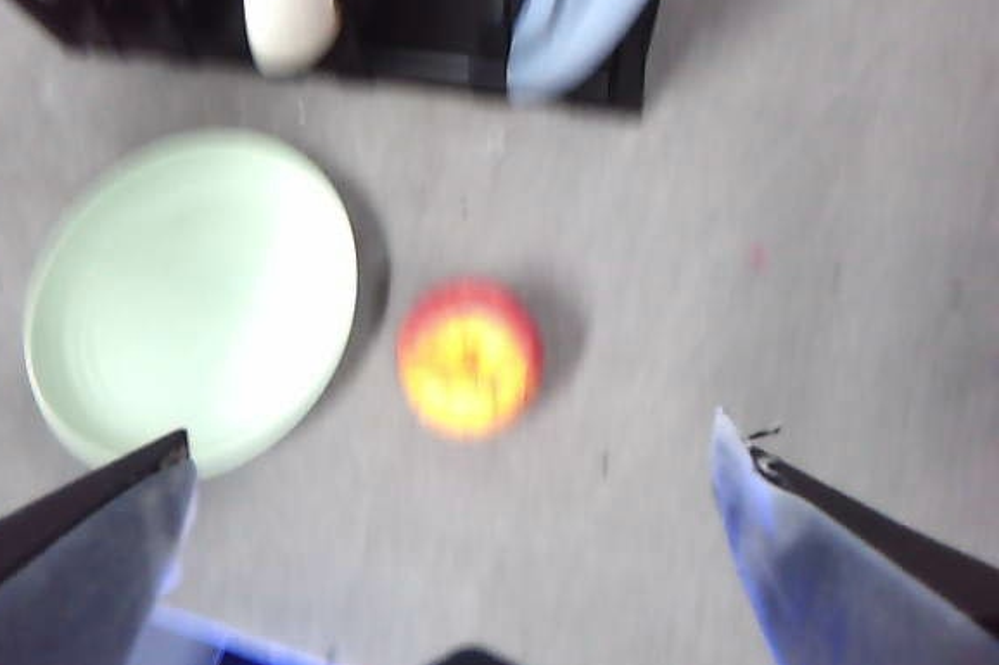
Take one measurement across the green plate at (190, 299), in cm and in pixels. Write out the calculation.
Real size ≈ 19.2 cm
Edge pixels: (29, 285), (351, 315)
Apparent size = √((351 - 29)² + (315 - 285)²) = 323 px
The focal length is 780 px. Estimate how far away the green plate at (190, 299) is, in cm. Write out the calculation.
Depth = focal length × real size / apparent size = 780 × 19.2 / 323 = 46.4 cm
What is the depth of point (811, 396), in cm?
37.1
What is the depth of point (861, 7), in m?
0.428
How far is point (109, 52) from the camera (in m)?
0.531
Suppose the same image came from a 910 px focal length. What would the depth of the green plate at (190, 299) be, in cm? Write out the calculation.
Depth = focal length × real size / apparent size = 910 × 19.2 / 323 = 54.1 cm
